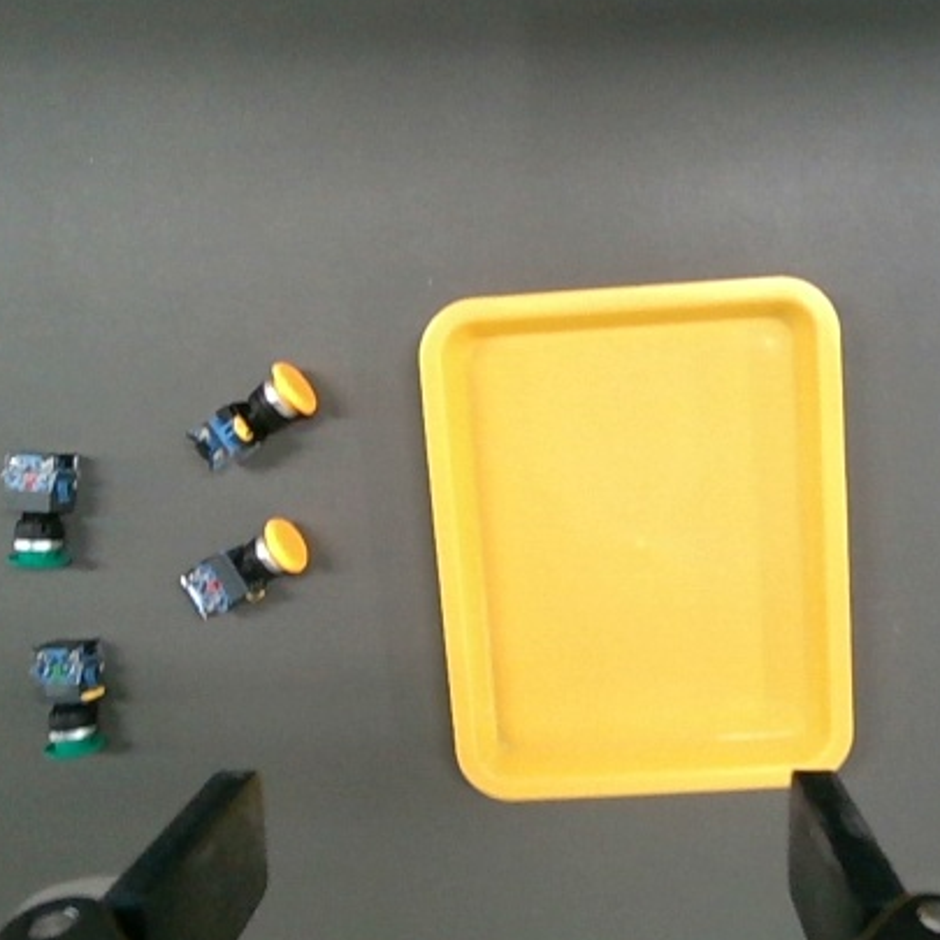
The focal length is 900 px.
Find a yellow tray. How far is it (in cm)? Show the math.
Location: (634, 532)
Edges: (626, 288), (657, 796)
Span in the image = √((657 − 626)² + (796 − 288)²) = 509 px
Actual span ≈ 33.7 cm
Depth = focal length × actual span / span in the image = 900 × 33.7 / 509 = 59.6 cm
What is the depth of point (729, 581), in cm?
61.4
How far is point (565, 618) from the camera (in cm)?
62.1
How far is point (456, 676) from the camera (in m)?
0.60
